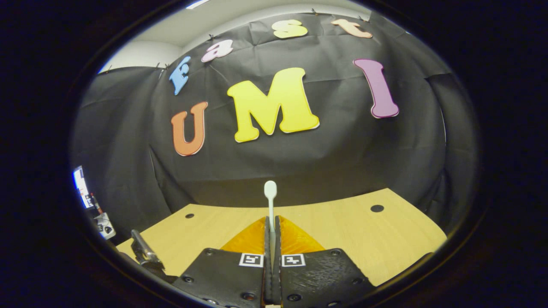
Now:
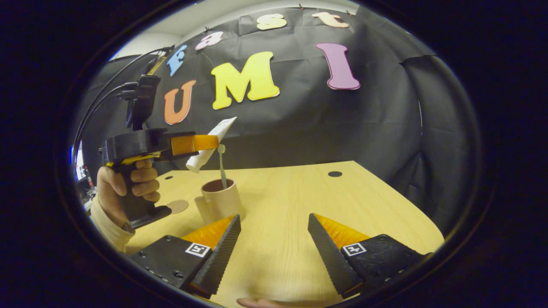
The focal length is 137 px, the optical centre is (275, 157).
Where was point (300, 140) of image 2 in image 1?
[342, 176]
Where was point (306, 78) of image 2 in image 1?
[348, 106]
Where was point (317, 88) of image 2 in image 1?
[361, 118]
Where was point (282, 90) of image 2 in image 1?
[322, 120]
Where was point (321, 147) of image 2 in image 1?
[361, 181]
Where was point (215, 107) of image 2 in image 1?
[238, 139]
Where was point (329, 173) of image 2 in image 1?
[371, 208]
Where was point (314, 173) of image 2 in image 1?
[355, 208]
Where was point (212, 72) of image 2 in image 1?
[229, 92]
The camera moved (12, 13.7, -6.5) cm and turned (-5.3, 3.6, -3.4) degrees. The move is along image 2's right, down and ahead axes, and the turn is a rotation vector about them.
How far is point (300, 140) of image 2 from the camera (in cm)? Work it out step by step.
In image 1: (342, 176)
Lens distortion: too large to triangulate
Depth ≈ 57.6 cm
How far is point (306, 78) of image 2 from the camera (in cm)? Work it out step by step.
In image 1: (348, 106)
Lens distortion: too large to triangulate
Depth ≈ 47.1 cm
